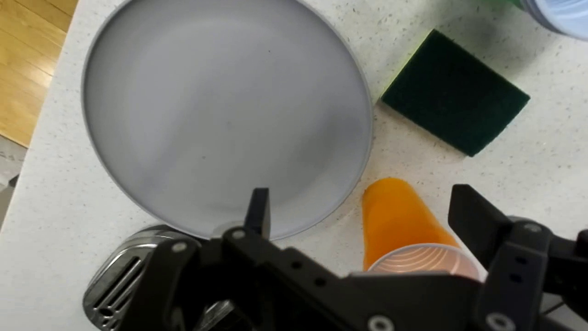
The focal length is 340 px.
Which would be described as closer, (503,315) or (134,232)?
(503,315)

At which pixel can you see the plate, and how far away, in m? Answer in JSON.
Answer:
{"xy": [220, 101], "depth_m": 0.312}

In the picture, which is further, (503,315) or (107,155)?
(107,155)

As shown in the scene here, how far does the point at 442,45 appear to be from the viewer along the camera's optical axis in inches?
10.68

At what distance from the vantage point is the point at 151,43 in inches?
11.23

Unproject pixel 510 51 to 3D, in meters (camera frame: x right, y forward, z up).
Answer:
(0.181, 0.286, 0.097)

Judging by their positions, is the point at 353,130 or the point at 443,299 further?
the point at 353,130

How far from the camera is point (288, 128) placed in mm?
324

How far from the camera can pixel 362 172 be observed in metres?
0.329

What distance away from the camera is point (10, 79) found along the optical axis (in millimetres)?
1283

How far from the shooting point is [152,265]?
100mm

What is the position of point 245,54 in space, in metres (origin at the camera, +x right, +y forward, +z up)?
(-0.044, 0.291, 0.096)

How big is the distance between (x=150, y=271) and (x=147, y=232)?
0.966 feet

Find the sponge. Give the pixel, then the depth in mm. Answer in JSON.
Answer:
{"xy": [455, 94], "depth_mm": 289}

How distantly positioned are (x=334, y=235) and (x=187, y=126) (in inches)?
7.91

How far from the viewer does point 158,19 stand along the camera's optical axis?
0.275 meters

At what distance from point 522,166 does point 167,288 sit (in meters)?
0.362

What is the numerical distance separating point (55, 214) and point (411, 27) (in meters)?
0.414

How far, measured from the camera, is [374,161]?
0.341 m
